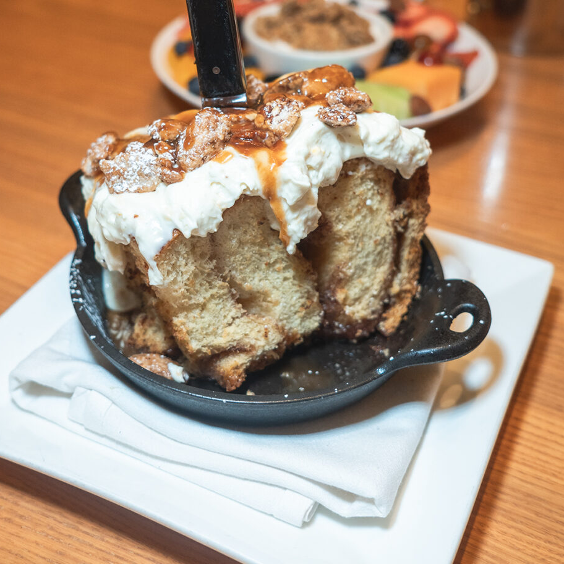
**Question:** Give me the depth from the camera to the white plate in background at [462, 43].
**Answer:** 75.8 centimetres

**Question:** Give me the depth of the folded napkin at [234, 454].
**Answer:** 47.3 centimetres

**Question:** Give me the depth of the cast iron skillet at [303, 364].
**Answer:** 51.0 centimetres

